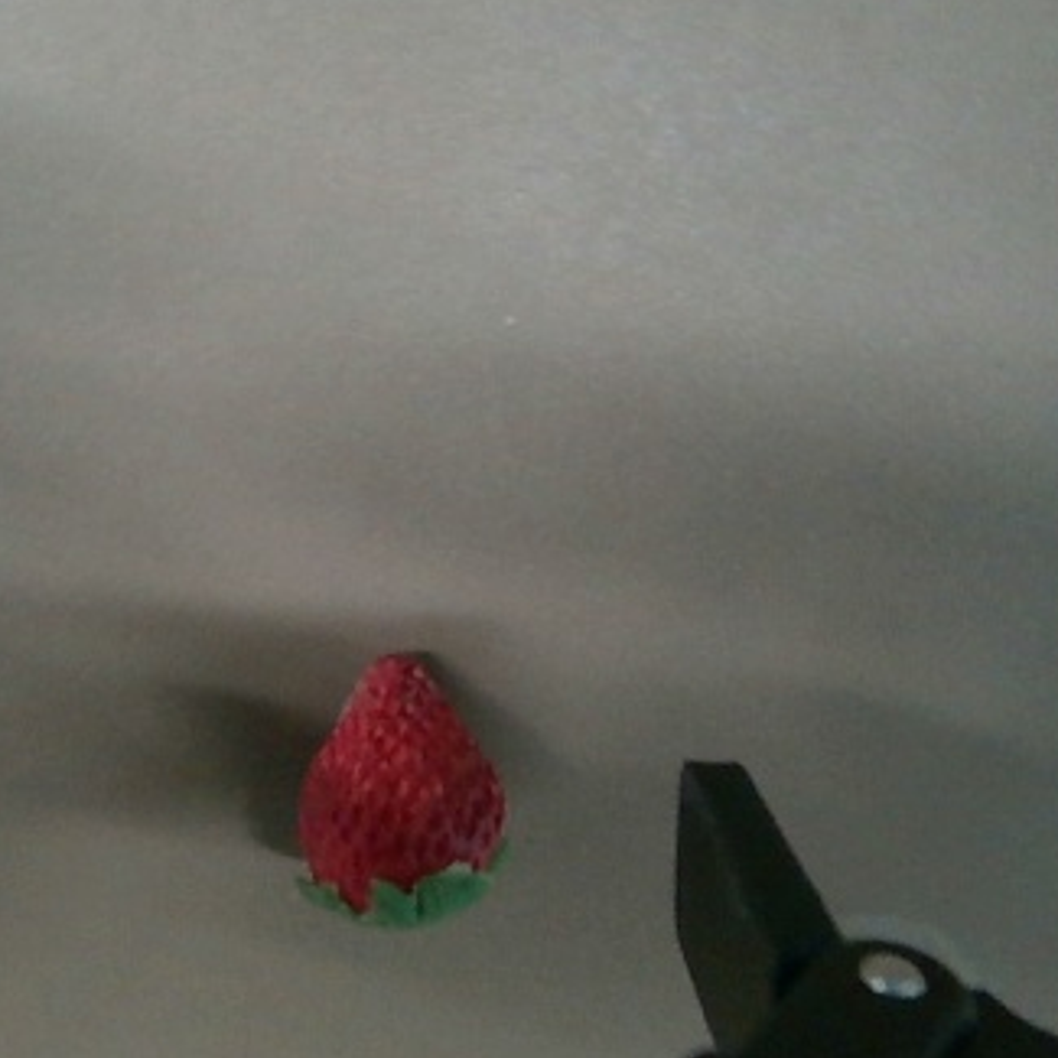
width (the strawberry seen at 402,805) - 3 cm.
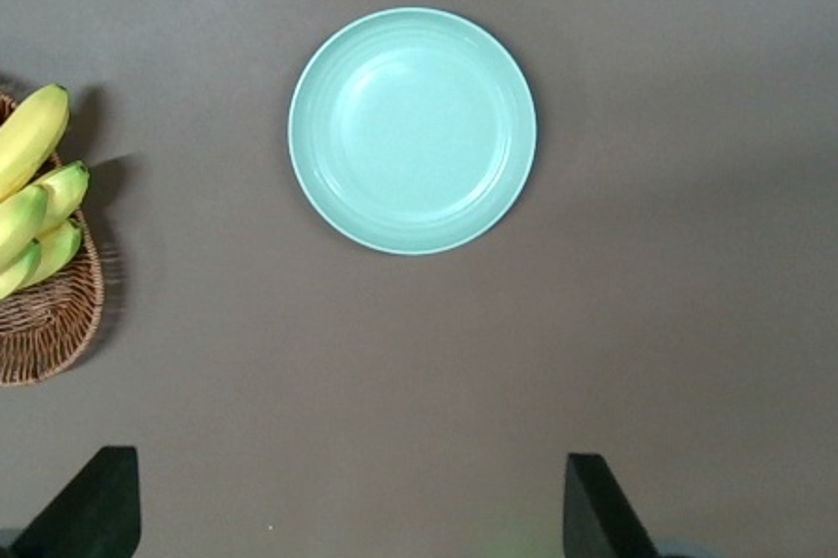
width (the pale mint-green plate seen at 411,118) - 20 cm.
